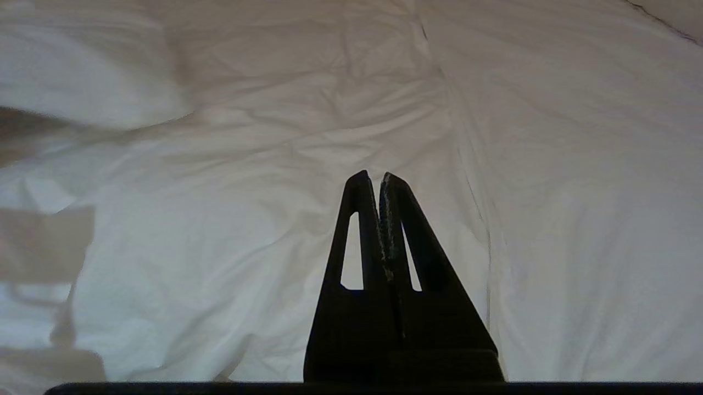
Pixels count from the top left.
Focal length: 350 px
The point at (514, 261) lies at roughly 35.1 cm from the camera.
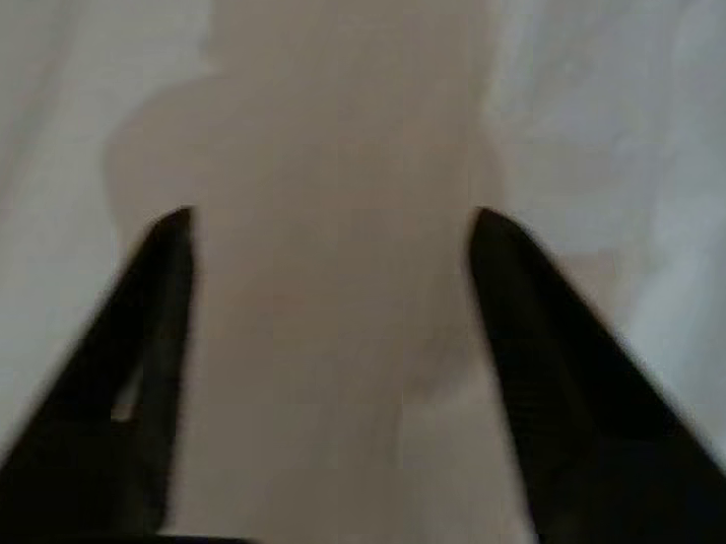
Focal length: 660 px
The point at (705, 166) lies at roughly 16.4 cm from the camera.
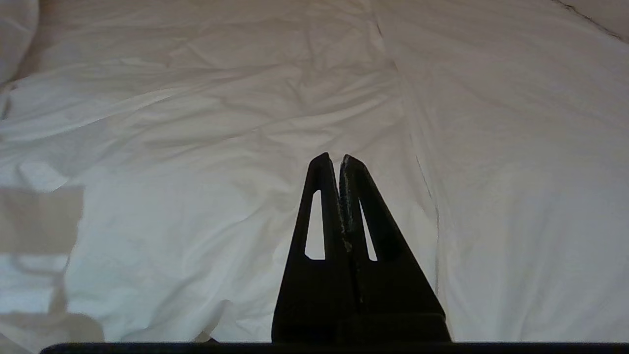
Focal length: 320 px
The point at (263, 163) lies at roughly 40.8 cm from the camera.
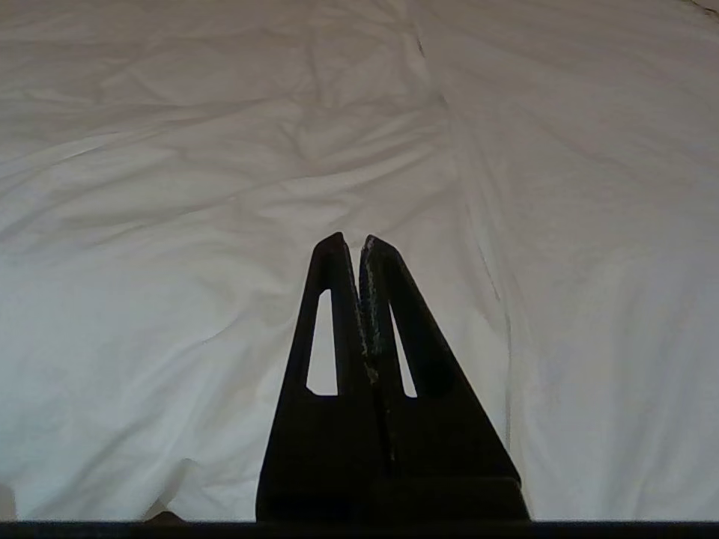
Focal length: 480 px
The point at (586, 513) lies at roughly 32.3 cm from the camera.
